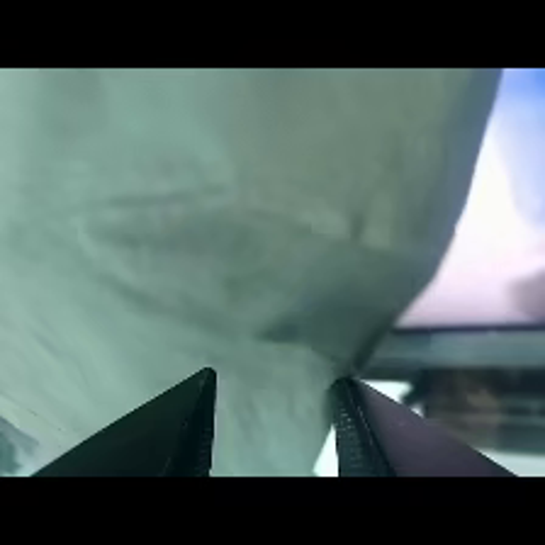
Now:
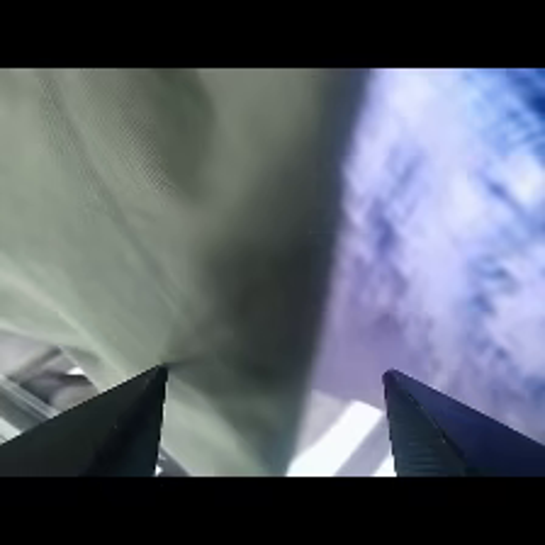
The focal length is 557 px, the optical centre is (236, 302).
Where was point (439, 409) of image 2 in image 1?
on the gripper
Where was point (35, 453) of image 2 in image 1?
on the gripper
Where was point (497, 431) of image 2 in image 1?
on the gripper
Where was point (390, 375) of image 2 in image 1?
on the gripper
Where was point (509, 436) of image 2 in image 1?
on the gripper
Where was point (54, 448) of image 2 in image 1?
on the gripper
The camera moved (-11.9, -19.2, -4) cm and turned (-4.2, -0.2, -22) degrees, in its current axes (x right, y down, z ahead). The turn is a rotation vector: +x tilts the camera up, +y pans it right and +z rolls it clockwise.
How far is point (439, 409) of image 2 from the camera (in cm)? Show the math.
Match in image 1: it moves with the camera, so can't triangulate
Depth: about 13.1 cm
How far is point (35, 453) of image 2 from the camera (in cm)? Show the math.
Match in image 1: it moves with the camera, so can't triangulate
Depth: about 10.5 cm
